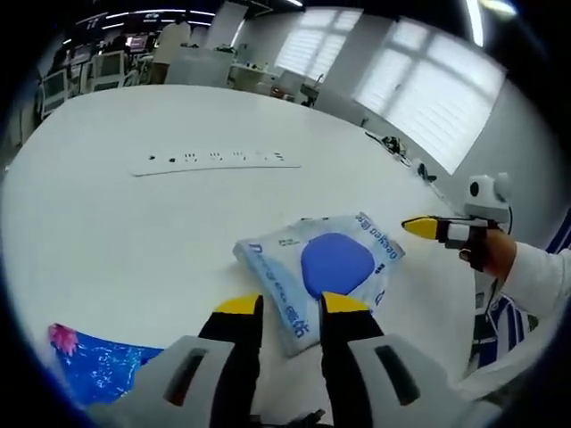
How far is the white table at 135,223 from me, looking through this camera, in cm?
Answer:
About 14.3 cm.
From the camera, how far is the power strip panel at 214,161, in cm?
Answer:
About 26.3 cm.
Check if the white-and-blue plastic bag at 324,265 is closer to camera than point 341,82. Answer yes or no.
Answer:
Yes.
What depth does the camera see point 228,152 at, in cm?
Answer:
About 29.8 cm.
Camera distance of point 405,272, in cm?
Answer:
About 26.4 cm.
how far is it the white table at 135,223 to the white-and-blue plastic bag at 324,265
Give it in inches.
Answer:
About 8.0 in.
